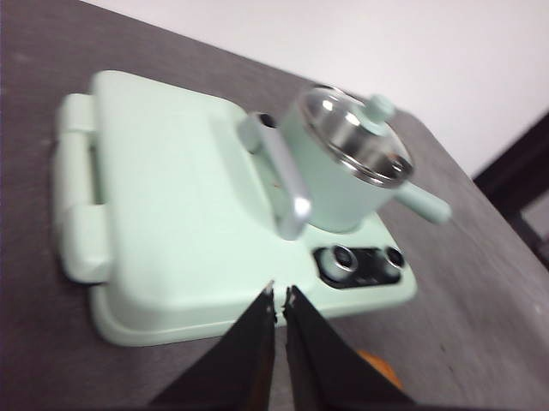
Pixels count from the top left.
Operator: Does the knob at pixel [338, 260] measure less than 1 in from side to side? Write 1 for yes and 0 for no.
Robot: 0
Operator: between the pot handle at pixel [433, 209] and the lid which is further from camera
Tell me briefly.
Robot: The pot handle is deeper.
Operator: The lid, length end to end, in inches? Tell me briefly.
Robot: 5.7 in, roughly.
